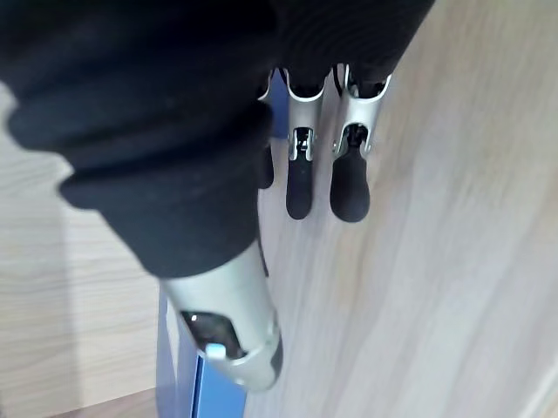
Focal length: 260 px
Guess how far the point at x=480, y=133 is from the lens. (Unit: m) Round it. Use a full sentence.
The distance between the lens and the point at x=480, y=133 is 0.10 metres.
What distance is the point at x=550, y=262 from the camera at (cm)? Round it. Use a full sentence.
The camera sees the point at x=550, y=262 at a depth of 9 centimetres.
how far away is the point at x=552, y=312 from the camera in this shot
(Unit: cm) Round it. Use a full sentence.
The range from the camera to the point at x=552, y=312 is 10 centimetres.
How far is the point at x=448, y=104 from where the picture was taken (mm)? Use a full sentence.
The camera sees the point at x=448, y=104 at a depth of 105 millimetres.
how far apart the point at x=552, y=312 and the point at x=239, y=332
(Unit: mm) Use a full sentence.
A string stretched from the point at x=552, y=312 to the point at x=239, y=332 would measure 115 millimetres.
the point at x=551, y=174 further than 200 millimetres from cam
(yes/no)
No
